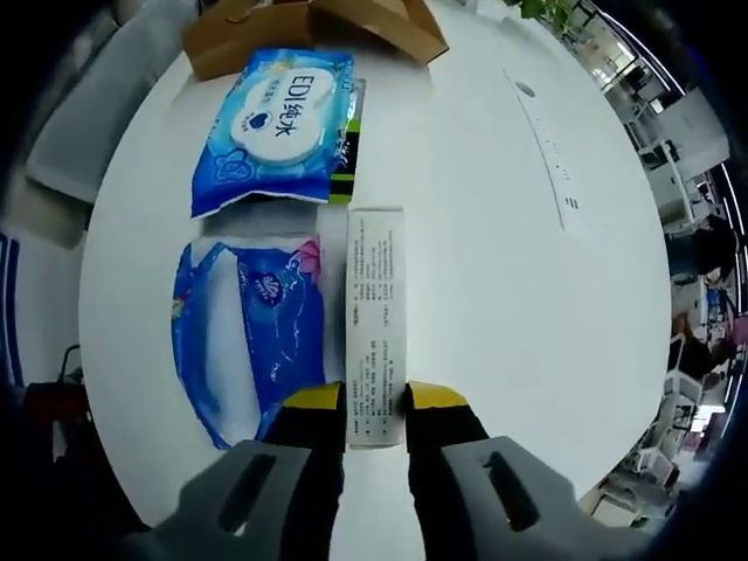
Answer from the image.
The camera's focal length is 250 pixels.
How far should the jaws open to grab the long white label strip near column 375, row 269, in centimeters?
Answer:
2.7 centimeters
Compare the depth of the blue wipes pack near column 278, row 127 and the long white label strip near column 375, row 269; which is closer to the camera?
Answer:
the long white label strip
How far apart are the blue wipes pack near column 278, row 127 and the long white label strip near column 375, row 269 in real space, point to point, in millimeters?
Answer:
125 millimeters
